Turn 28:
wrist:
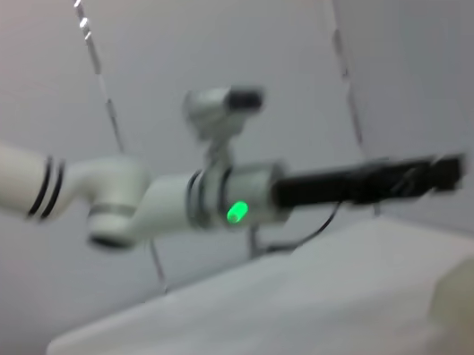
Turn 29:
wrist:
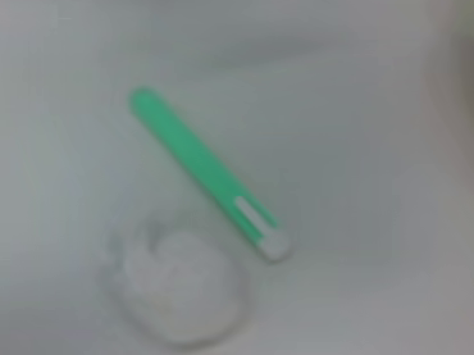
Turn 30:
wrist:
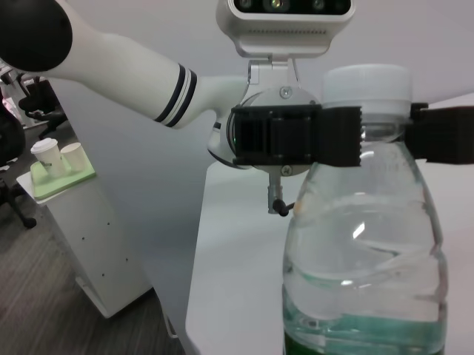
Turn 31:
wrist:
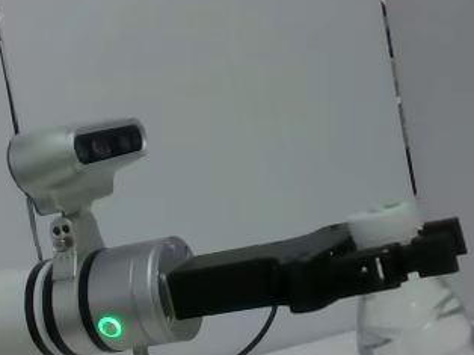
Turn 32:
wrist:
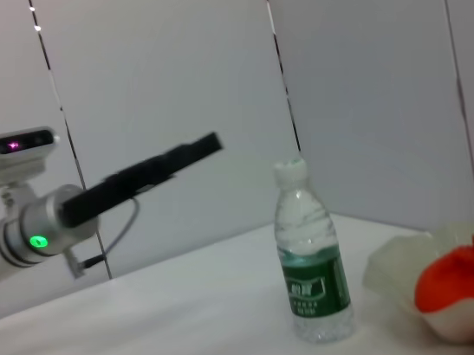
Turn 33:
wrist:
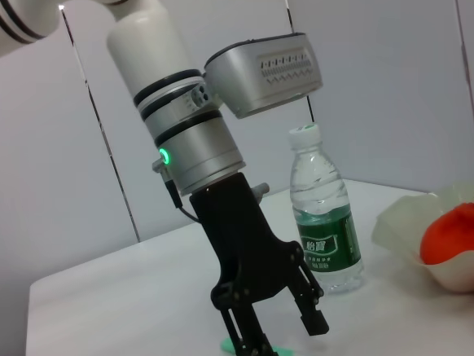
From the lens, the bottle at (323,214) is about 49.9 centimeters away.
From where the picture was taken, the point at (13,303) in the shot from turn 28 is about 85.6 centimeters away.
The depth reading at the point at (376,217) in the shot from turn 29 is 41.6 centimeters.
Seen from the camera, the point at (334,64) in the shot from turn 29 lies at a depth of 45.9 centimeters.
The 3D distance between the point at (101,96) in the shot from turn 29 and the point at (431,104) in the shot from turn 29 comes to 18.8 centimeters.
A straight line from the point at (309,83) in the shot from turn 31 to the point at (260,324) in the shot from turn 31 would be 25.9 centimeters long.
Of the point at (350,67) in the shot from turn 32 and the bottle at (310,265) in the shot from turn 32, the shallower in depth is the bottle at (310,265) in the shot from turn 32.
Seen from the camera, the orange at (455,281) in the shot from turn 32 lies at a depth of 45.8 centimeters.
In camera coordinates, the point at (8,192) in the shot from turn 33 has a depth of 84.4 centimeters.
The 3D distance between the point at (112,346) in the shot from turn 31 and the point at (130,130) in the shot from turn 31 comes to 12.8 centimeters.
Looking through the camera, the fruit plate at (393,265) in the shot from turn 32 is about 55.7 centimeters away.
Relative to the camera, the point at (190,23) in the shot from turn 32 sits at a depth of 93.0 centimeters.
